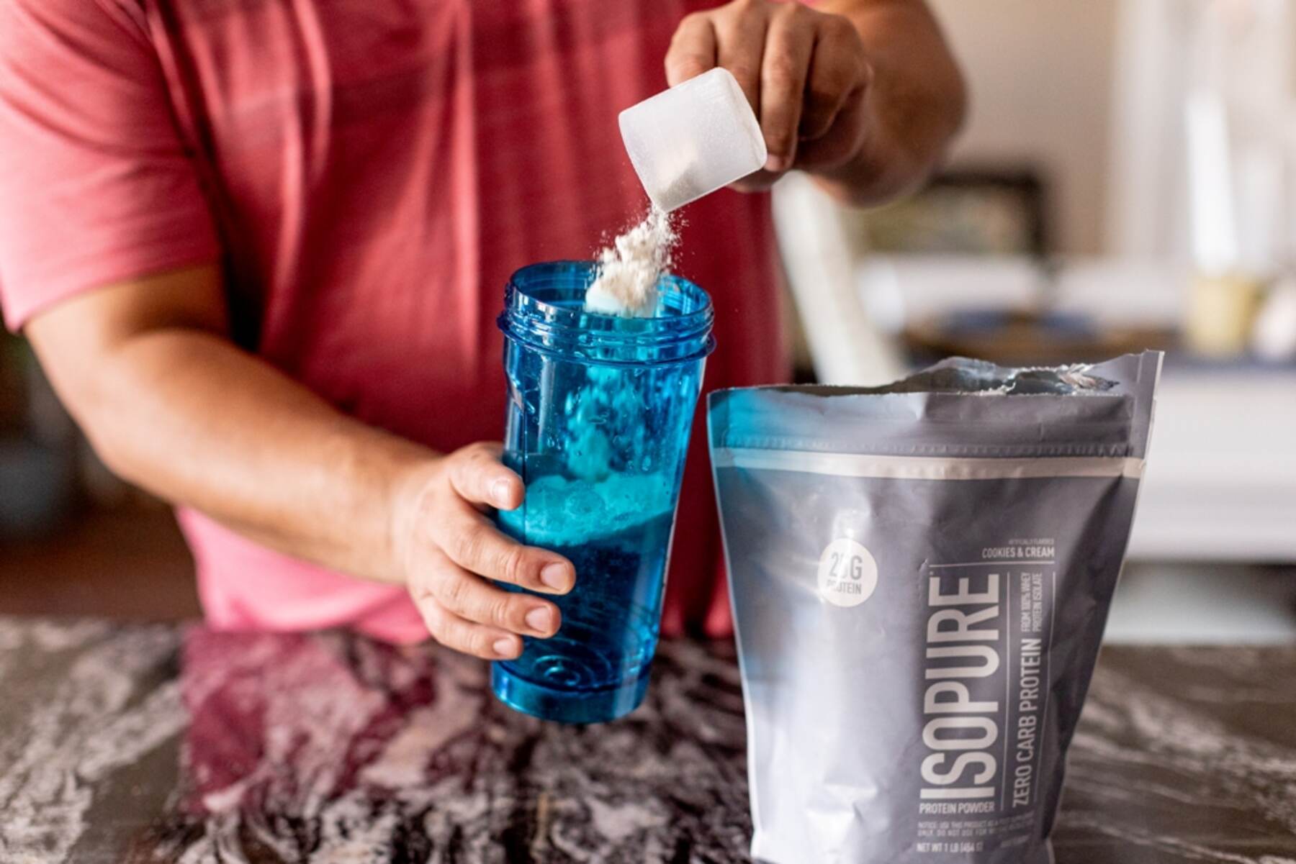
the white plastic scoop real width = 55mm.
longest side of the resealable zipper strip = 186mm.
distance from camera to the white plastic scoop = 771mm.
